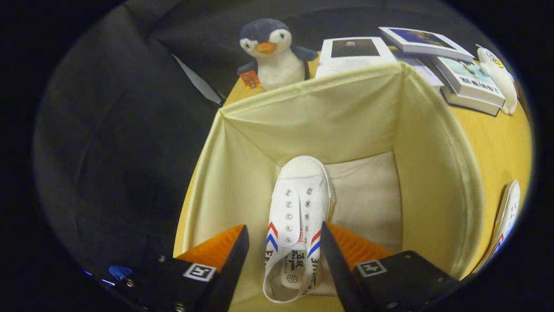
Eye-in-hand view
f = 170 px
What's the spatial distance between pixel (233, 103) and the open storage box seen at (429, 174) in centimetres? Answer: 20.8
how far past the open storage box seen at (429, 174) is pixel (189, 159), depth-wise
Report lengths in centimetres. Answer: 66.4
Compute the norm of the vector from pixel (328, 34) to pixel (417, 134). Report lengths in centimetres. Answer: 61.5
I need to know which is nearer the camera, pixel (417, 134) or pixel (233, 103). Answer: pixel (417, 134)
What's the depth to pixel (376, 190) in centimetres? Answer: 21.7
